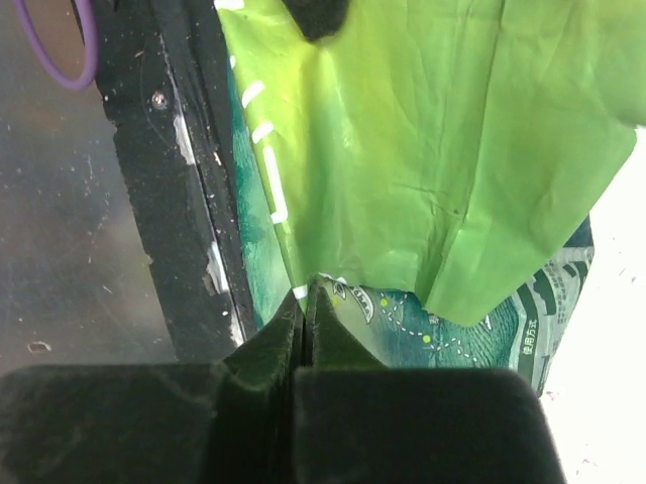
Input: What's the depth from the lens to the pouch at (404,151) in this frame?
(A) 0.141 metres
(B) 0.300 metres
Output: A
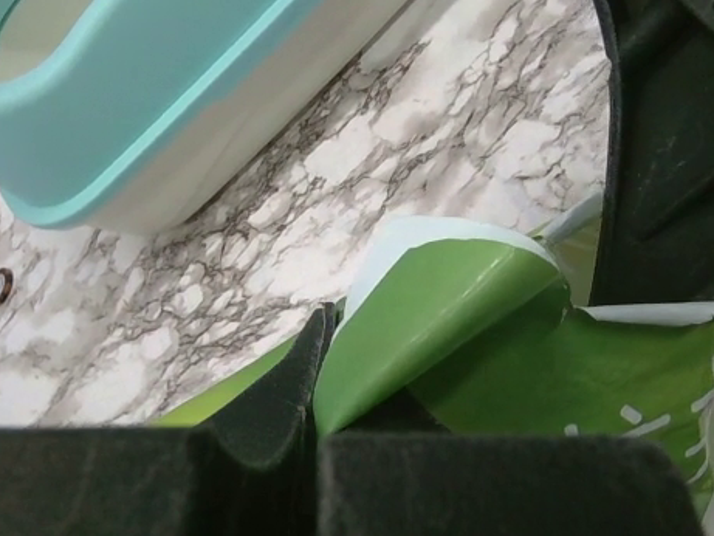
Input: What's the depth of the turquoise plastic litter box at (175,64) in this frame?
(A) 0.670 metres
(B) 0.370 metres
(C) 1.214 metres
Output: B
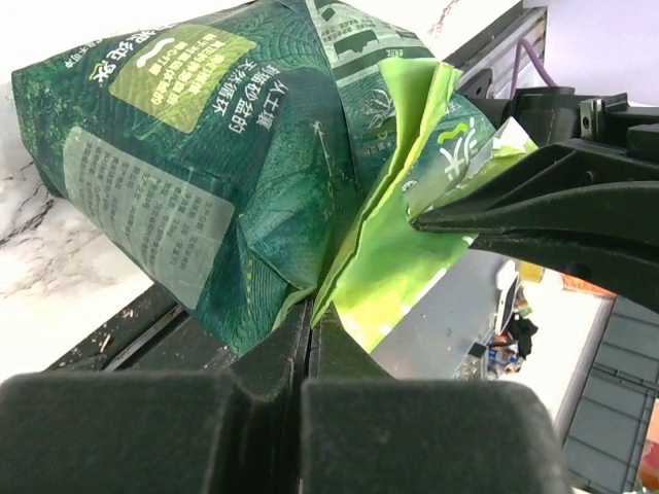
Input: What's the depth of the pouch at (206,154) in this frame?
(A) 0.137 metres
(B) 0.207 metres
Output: A
